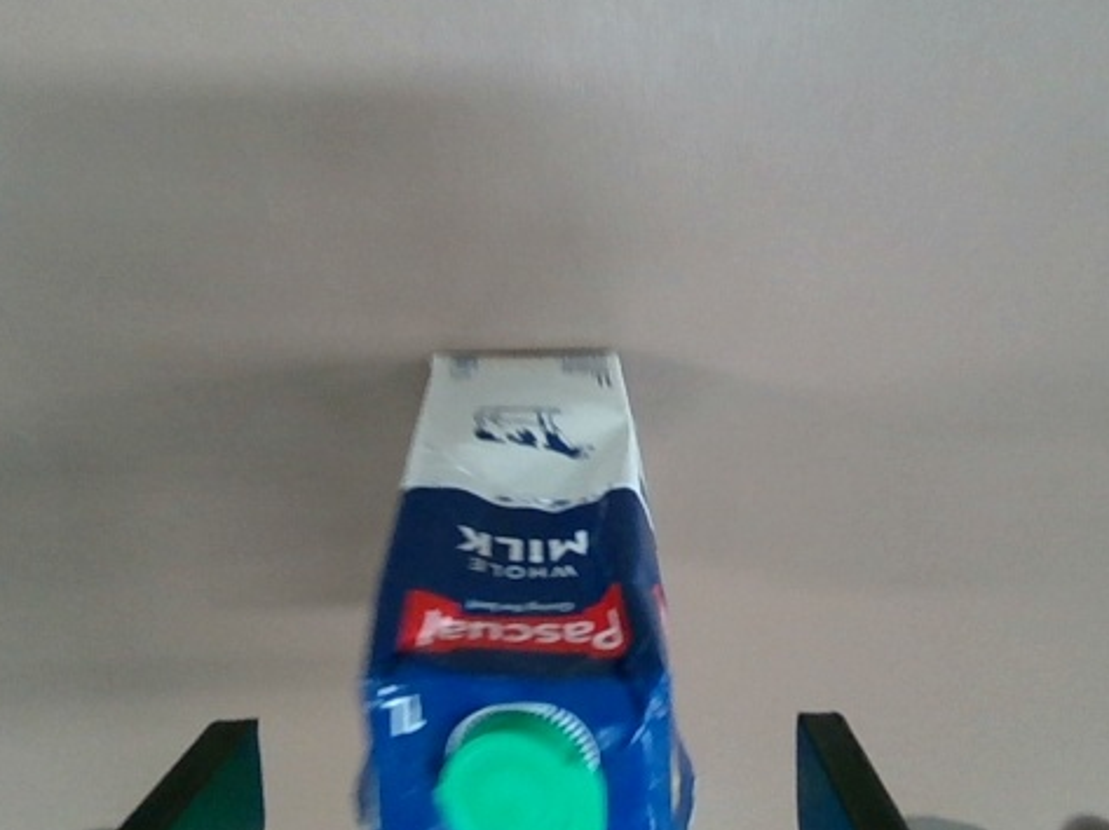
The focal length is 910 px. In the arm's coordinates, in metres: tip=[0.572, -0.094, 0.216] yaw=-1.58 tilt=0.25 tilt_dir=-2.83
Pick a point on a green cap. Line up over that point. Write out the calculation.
Green cap: pixel (524, 781)
Where the gripper would land: (515, 415)
Gap right in the image ≈ -0.002 m
Gap up in the image ≈ -0.027 m
Image right, in the arm's axes = (cos(yaw), sin(yaw)) = (cos(-1.58), sin(-1.58)) = (-0.009, -1.000)
Image up, in the arm's axes = (-sin(yaw), cos(yaw)) = (1.000, -0.009)
Move = gap right · image right + gap up · image up = -0.002 · (-0.009, -1.000) + (-0.027) · (1.000, -0.009) = (-0.027, 0.002) m
New position = tip + move = (0.572, -0.094) + (-0.027, 0.002) = (0.545, -0.092) m
Length of the move = √((-0.027)² + 0.002²) = 0.027 m
Lined up to begin with (within 0.02 m)? 0.027 ≥ 0.02, so no
